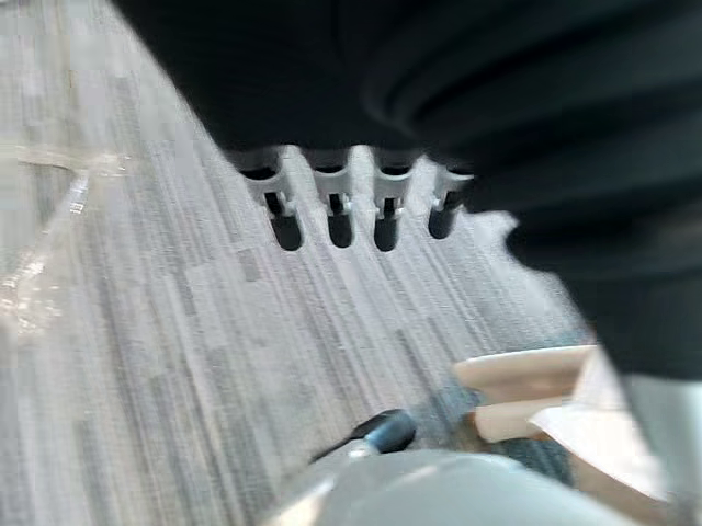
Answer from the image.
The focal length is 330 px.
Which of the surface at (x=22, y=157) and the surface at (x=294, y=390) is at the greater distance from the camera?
the surface at (x=22, y=157)
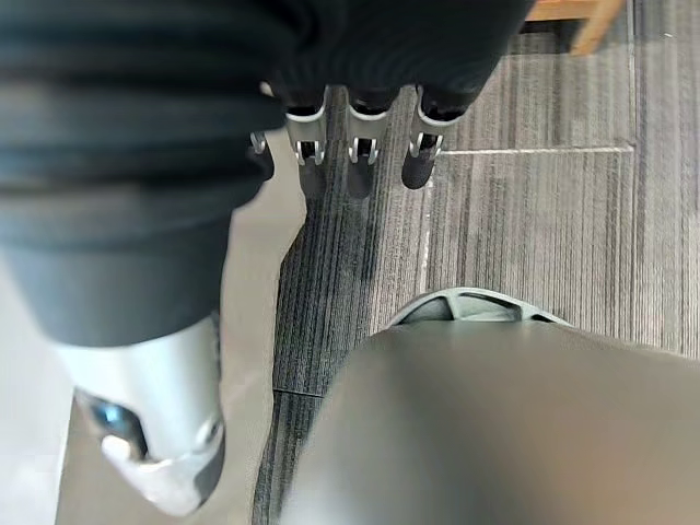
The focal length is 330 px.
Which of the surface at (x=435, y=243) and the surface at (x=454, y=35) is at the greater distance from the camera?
the surface at (x=435, y=243)
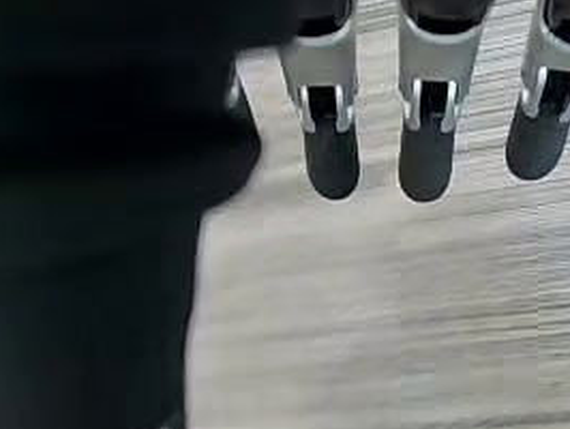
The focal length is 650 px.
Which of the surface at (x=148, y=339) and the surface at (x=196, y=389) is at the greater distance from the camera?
the surface at (x=196, y=389)
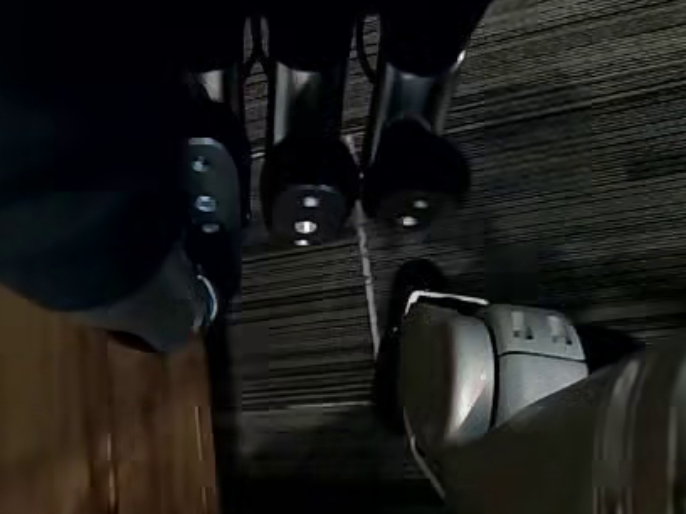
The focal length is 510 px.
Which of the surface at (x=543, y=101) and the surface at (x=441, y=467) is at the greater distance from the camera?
the surface at (x=543, y=101)
